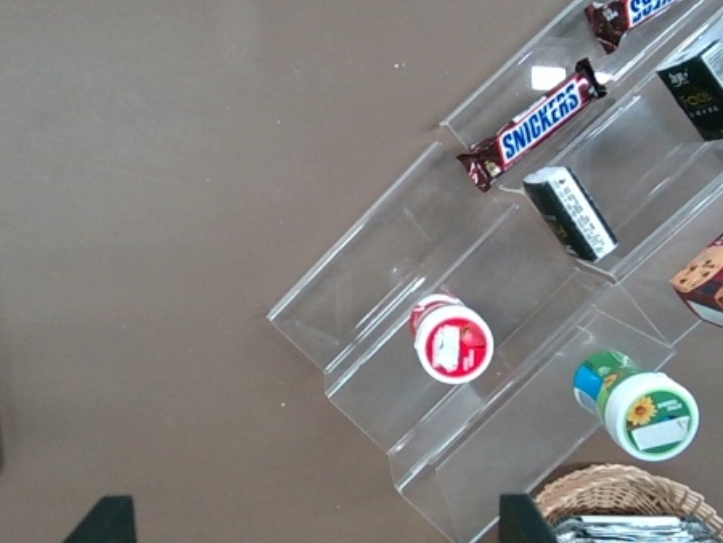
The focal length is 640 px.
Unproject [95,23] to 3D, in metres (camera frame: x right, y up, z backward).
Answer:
(-0.237, 0.222, -0.575)

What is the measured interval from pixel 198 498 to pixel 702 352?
51.8 centimetres

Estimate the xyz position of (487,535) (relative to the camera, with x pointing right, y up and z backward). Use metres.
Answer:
(0.128, -0.268, -0.643)

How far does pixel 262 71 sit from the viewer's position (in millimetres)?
584

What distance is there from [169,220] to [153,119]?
9.3 centimetres

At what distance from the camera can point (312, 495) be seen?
0.633 meters

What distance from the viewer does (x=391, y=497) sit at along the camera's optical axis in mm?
637

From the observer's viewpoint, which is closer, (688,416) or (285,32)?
(688,416)

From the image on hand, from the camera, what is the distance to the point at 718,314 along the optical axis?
0.386m

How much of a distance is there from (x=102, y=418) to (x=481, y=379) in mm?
366

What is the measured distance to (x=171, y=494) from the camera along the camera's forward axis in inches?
24.75

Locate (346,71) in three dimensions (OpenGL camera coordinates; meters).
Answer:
(-0.014, 0.183, -0.585)

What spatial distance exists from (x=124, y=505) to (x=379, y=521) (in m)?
0.551

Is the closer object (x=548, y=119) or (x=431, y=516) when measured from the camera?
(x=548, y=119)

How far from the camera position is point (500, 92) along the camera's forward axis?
58.7 cm

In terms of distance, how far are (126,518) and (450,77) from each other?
528 millimetres

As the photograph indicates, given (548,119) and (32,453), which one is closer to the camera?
(548,119)

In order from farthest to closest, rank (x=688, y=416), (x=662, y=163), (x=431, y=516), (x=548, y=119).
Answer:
1. (x=662, y=163)
2. (x=431, y=516)
3. (x=548, y=119)
4. (x=688, y=416)

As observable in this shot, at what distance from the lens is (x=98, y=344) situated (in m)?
0.611

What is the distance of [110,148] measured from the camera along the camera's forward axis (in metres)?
0.590

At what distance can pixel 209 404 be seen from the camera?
24.41 inches

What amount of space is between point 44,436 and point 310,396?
0.262 meters

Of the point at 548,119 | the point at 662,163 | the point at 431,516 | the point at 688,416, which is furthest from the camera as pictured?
the point at 662,163
